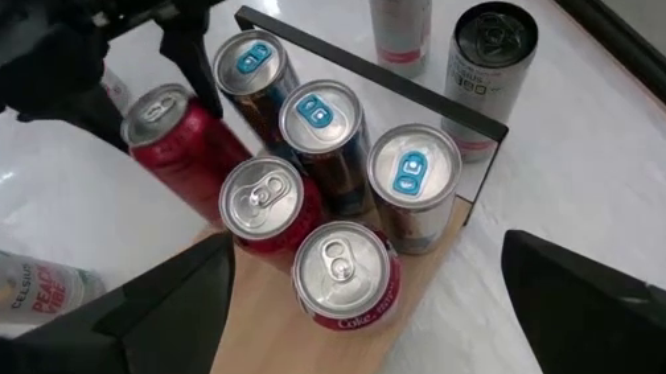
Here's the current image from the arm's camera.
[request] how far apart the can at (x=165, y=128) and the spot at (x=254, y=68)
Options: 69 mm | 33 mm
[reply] 69 mm
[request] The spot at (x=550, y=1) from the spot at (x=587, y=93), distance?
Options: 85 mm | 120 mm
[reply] 120 mm
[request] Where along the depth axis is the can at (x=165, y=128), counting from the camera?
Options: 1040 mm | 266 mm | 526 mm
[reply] 266 mm
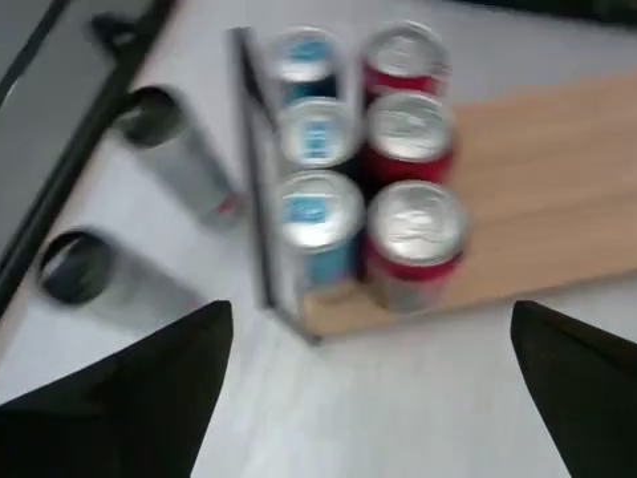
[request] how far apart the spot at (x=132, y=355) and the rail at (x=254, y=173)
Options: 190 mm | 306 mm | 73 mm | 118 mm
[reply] 190 mm
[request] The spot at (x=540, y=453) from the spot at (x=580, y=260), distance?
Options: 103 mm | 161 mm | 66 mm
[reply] 161 mm
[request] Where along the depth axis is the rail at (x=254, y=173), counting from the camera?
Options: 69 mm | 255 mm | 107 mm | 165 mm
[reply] 255 mm
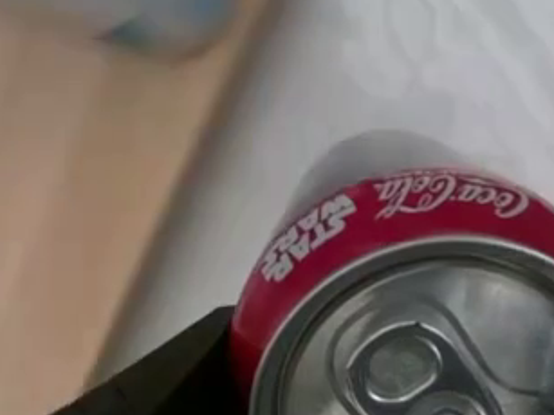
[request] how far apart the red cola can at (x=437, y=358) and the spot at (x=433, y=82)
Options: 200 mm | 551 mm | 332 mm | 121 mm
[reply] 200 mm
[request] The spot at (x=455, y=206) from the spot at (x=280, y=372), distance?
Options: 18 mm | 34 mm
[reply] 34 mm
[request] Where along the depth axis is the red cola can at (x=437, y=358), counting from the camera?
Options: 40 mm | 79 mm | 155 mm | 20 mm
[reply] 79 mm
